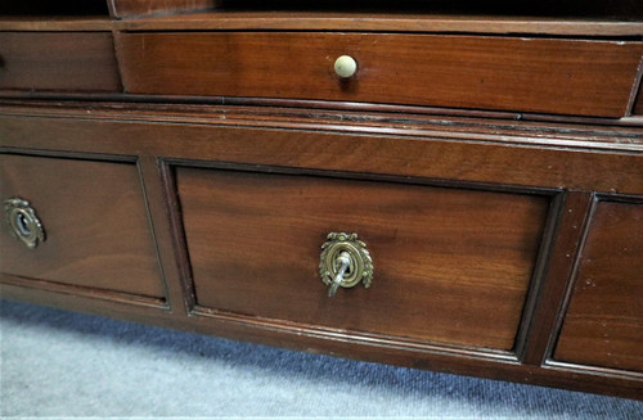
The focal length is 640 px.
Along its longest axis, how long is the drawer front located at 400,233?
(a) 0.31 metres
(b) 0.61 metres
a
Is the breadth of the ornate brass hardware located at 345,262 smaller than 0.023 metres?
(a) No
(b) Yes
a
Depth to the drawer front located at 400,233, please.
(a) 0.26 metres
(b) 0.56 metres
(c) 0.12 metres
(d) 1.20 metres
b
